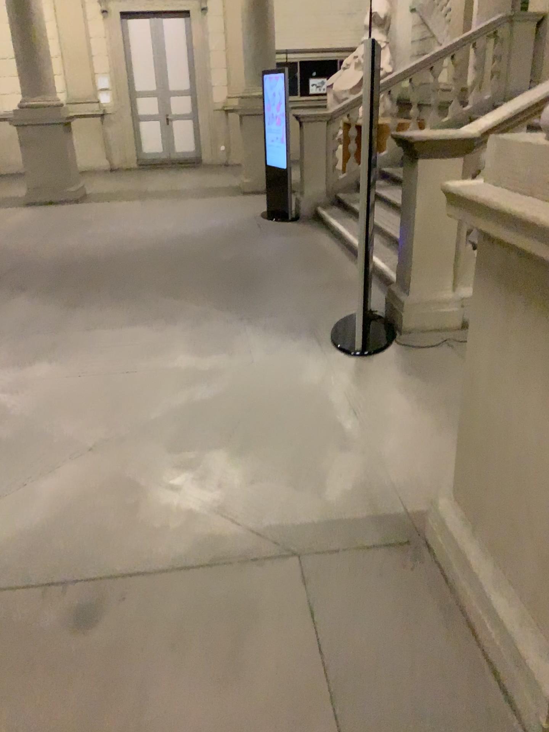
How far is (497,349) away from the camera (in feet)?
5.54

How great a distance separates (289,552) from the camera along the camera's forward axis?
2.26m

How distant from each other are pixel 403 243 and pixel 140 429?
2136 mm

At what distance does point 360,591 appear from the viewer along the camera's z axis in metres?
2.07

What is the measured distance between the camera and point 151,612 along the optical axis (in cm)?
203

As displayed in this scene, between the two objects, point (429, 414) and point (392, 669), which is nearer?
point (392, 669)

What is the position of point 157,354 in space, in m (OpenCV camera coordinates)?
(-0.77, -0.02, 4.01)

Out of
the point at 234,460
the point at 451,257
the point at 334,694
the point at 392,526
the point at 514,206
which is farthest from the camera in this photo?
the point at 451,257

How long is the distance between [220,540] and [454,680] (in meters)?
0.96

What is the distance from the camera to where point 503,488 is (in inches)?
69.0

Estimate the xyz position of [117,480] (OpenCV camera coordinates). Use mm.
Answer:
(-702, 550, 2734)

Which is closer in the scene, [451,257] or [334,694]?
[334,694]

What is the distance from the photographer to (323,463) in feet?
9.17

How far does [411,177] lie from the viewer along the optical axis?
154 inches

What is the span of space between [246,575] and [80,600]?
1.88 feet

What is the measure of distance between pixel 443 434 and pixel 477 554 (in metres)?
1.11

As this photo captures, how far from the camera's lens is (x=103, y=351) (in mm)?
4094

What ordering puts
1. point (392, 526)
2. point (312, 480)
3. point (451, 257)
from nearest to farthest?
1. point (392, 526)
2. point (312, 480)
3. point (451, 257)

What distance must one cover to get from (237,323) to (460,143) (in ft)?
6.32

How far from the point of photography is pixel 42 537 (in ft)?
7.85

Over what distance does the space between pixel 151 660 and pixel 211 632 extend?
20 cm

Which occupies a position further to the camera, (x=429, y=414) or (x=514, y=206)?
(x=429, y=414)

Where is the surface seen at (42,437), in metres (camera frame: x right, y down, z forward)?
(-1.18, 0.41, 3.10)
